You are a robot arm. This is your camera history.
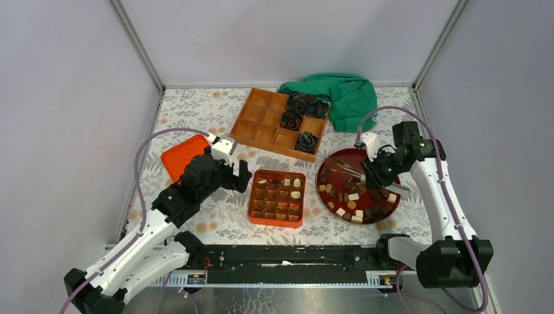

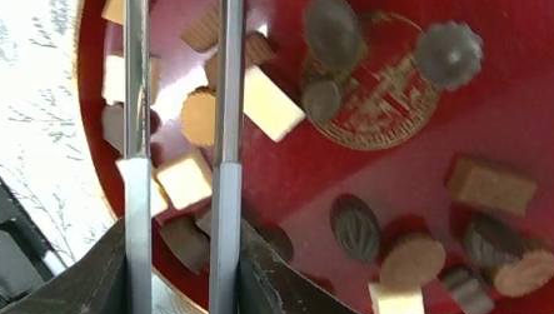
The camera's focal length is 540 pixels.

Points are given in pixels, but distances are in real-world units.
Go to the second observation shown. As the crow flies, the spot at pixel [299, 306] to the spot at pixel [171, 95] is 0.221 meters.
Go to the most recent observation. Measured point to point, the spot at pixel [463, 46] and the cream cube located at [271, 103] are 0.090 meters apart.
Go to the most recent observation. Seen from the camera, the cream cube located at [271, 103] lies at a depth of 0.274 meters.
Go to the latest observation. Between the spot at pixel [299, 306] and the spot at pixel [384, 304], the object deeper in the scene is the spot at pixel [384, 304].
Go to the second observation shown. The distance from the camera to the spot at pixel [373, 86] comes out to 0.289 meters.
